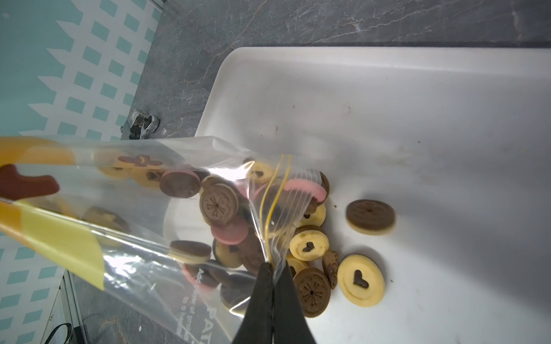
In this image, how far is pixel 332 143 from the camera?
175 mm

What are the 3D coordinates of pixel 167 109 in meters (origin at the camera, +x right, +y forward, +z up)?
(-0.209, 0.369, 0.113)

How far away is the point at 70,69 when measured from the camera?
0.44 m

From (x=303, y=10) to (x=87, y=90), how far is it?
56.0 centimetres

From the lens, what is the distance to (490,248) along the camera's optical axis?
11.5 cm

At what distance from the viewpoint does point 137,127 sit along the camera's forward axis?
1.338 ft

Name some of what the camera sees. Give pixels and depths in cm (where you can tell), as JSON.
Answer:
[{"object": "bag", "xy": [190, 155]}, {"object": "tray", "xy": [420, 118], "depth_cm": 14.2}, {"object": "table", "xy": [329, 19], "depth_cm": 20.2}, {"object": "light cookies", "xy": [364, 280], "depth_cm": 13.7}]

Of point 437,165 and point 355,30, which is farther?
point 355,30

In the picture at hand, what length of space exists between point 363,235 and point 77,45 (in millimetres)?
683

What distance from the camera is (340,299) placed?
0.15 meters

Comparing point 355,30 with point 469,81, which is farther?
point 355,30

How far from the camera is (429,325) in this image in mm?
124

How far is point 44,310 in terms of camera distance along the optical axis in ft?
1.73

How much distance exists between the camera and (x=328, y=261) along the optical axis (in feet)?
0.50

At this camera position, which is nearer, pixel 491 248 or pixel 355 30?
pixel 491 248

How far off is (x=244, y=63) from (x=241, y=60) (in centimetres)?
1.1

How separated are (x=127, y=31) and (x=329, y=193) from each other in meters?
0.66

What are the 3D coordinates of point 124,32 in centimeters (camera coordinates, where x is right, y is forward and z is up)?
(-39.7, 49.3, 34.3)
